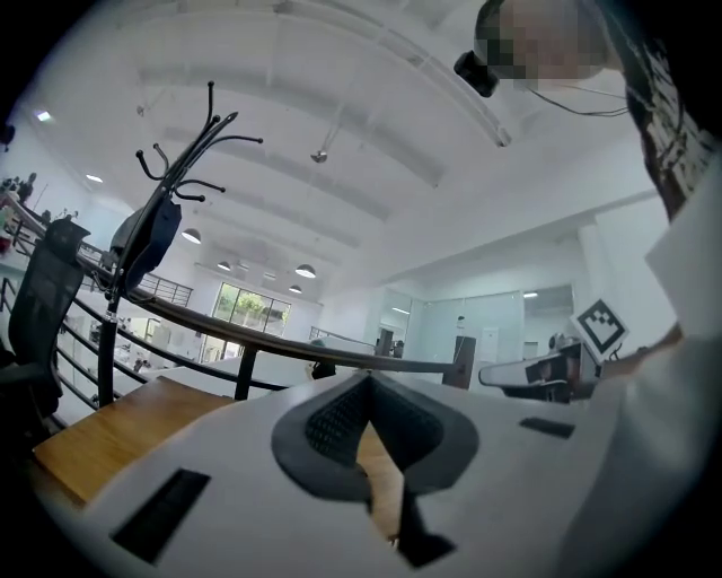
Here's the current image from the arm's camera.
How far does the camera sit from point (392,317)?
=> 13.3 ft
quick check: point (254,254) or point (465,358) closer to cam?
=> point (465,358)
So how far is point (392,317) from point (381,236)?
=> 6.4 ft
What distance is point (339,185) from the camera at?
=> 10.3 ft
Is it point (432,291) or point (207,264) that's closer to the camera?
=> point (432,291)
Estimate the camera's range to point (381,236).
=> 12.3 ft
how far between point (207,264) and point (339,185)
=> 19.3 ft
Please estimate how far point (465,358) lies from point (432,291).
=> 9.3 ft
